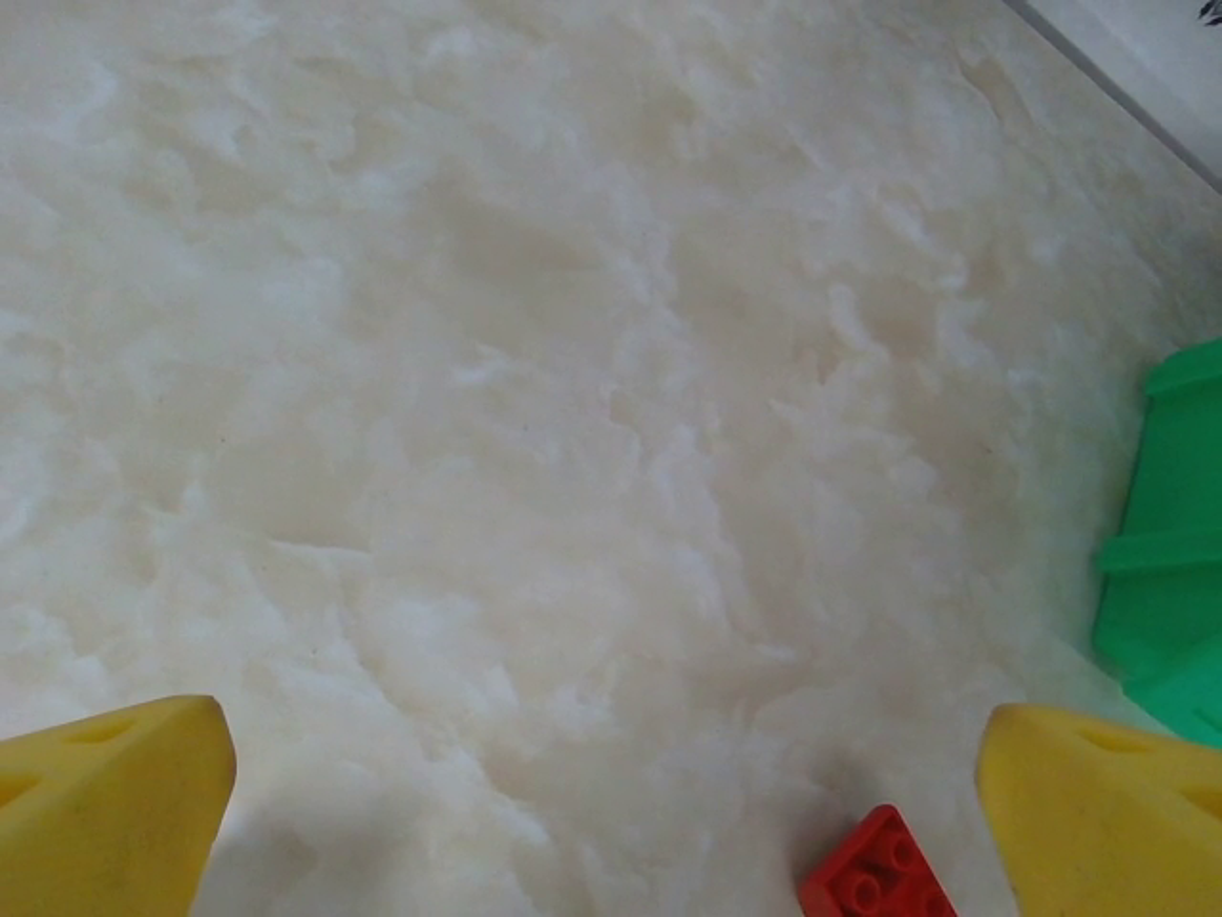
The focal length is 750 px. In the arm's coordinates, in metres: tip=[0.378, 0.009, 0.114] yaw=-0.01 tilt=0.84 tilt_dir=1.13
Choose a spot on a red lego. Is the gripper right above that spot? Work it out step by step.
Red lego: at (875, 877)
Going straight down, the gripper lands at: (426, 713)
Offset right in the picture ≈ 0.116 m
Offset up in the picture ≈ -0.042 m
Picture right, in the arm's axes = (cos(yaw), sin(yaw)) = (cos(-0.01), sin(-0.01)) = (1.000, -0.010)
Picture up, in the arm's axes = (-sin(yaw), cos(yaw)) = (0.010, 1.000)
Move = offset right × picture right + offset up × picture up = 0.116 × (1.000, -0.010) + (-0.042) × (0.010, 1.000) = (0.116, -0.043) m
New position = tip + move = (0.378, 0.009) + (0.116, -0.043) = (0.494, -0.034) m
Length of the move = √(0.116² + (-0.043)²) = 0.124 m
Lined up (within 0.02 m)? 0.124 ≥ 0.02, so no
